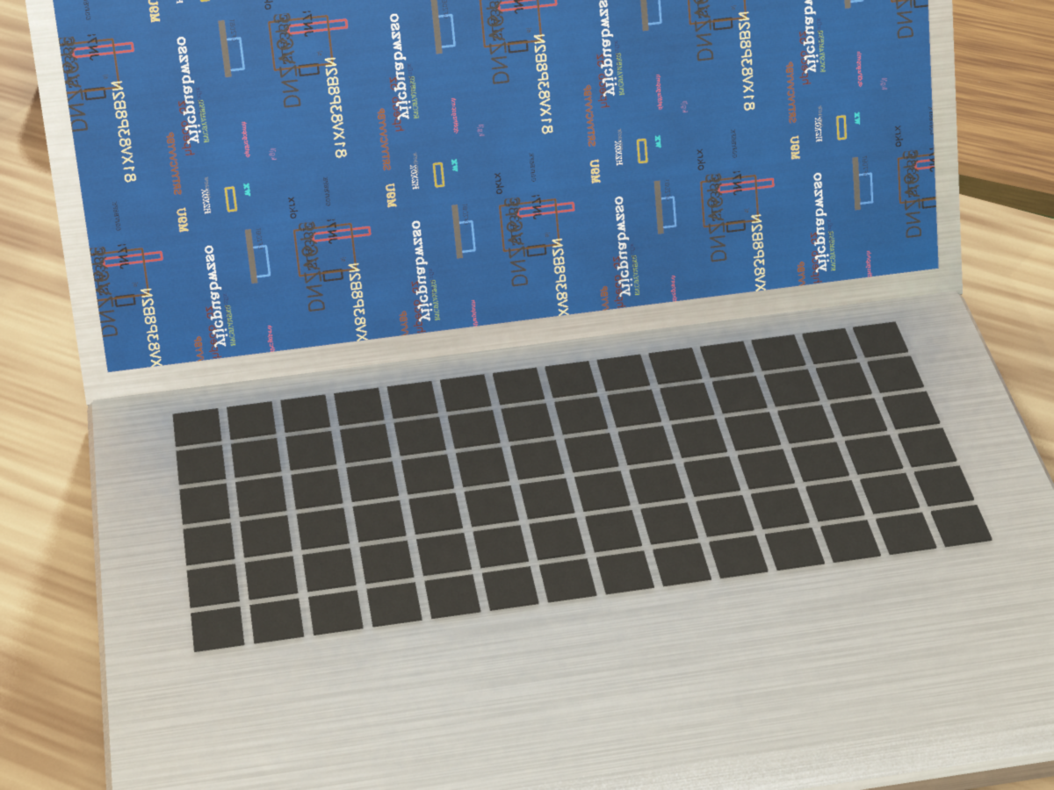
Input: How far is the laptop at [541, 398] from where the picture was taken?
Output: about 32.1 inches
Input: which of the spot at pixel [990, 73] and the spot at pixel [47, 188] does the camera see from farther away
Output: the spot at pixel [990, 73]
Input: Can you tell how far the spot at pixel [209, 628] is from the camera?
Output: about 29.0 inches
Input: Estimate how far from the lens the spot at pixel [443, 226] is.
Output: about 32.3 inches
